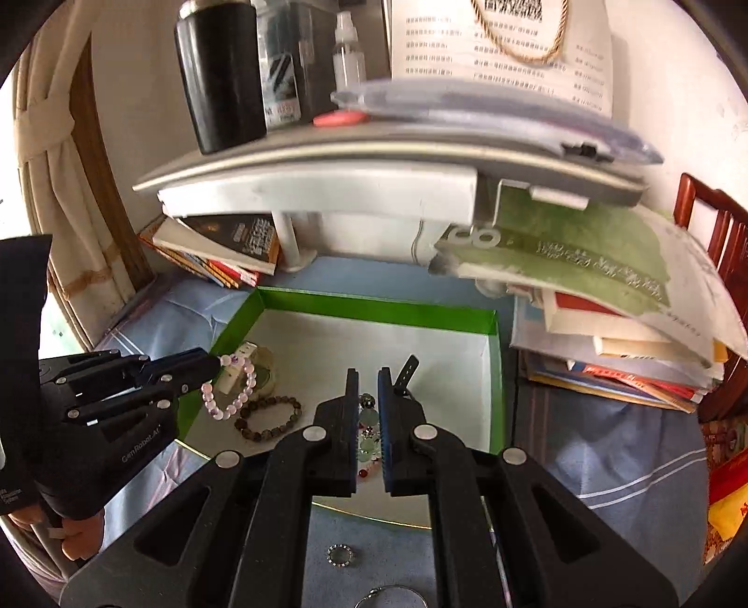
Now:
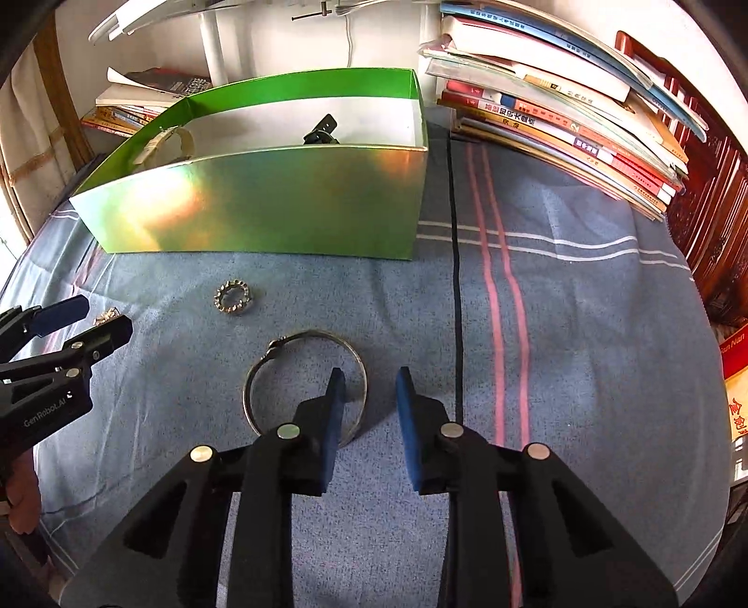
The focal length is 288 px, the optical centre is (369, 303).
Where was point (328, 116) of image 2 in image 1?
[412, 357]
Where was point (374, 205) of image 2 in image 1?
hidden
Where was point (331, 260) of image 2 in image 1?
[411, 534]
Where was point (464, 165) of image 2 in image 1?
[526, 421]
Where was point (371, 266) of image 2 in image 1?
hidden
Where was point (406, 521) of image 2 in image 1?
out of view
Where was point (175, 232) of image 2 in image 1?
hidden
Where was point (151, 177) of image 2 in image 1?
hidden
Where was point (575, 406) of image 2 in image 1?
out of view
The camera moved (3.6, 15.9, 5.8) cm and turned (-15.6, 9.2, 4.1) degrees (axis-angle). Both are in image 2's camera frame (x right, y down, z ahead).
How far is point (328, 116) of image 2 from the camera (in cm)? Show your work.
Match in image 1: (412, 357)
Lens distortion: too large to triangulate
Estimated depth ≈ 24.2 cm
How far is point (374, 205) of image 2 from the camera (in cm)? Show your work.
Match in image 1: hidden, so can't triangulate
Estimated depth ≈ 13.5 cm
